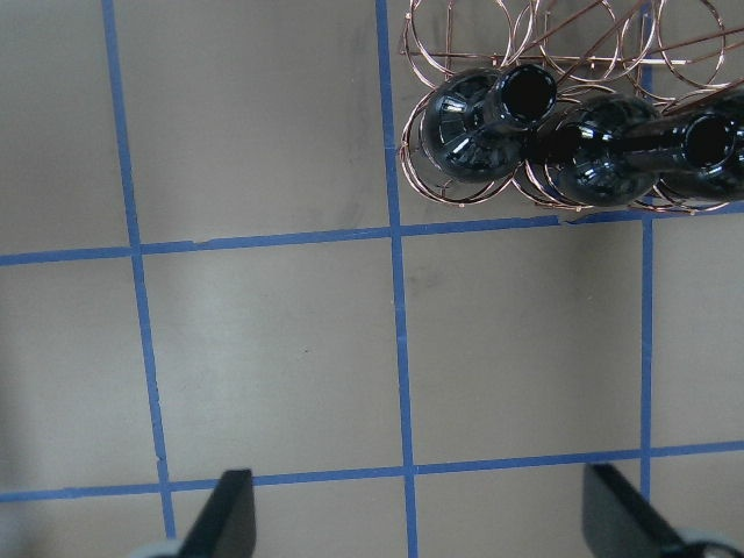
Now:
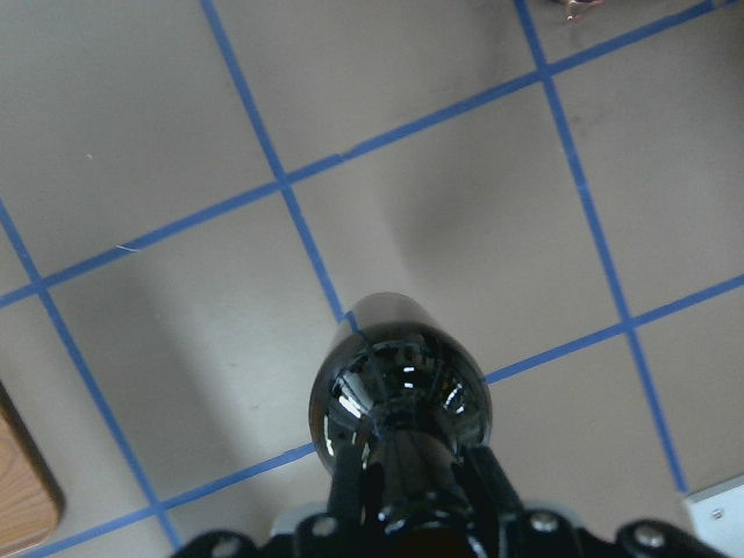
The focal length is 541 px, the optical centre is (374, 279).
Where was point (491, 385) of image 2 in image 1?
[270, 486]
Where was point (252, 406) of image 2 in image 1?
[48, 438]
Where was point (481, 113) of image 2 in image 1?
[331, 248]
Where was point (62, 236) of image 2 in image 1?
out of view
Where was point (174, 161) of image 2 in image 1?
[43, 199]
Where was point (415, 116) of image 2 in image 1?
[271, 232]
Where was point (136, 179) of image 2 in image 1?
[3, 204]
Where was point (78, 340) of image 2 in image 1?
out of view
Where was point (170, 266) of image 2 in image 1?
[10, 290]
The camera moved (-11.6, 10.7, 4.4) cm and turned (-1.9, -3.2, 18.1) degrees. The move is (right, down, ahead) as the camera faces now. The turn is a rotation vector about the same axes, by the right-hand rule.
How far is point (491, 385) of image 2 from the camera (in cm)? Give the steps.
Same point in image 1: (270, 486)
Lens distortion: small
With the camera's turn undone = (270, 486) rotated by (1.9, 3.2, -18.1) degrees = (367, 482)
Shift in x = 367 − 491 = -124 px
Pixels from centre = 367 − 374 = -7 px
Depth = (focal length × move right − pixels from centre × move ahead) / shift = (541 × (-11.6) − (-7) × 4.4) / (-124) = (-6275.6 − (-30.8)) / (-124) = -6244.8 / (-124) = 50.4 cm
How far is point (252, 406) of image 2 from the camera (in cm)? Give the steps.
Same point in image 1: (48, 438)
Lens distortion: small
With the camera's turn undone = (48, 438) rotated by (1.9, 3.2, -18.1) degrees = (150, 500)
Shift in x = 150 − 252 = -102 px
Pixels from centre = 150 − 374 = -224 px
Depth = (focal length × move right − pixels from centre × move ahead) / shift = (541 × (-11.6) − (-224) × 4.4) / (-102) = (-6275.6 − (-985.6)) / (-102) = -5290 / (-102) = 51.9 cm
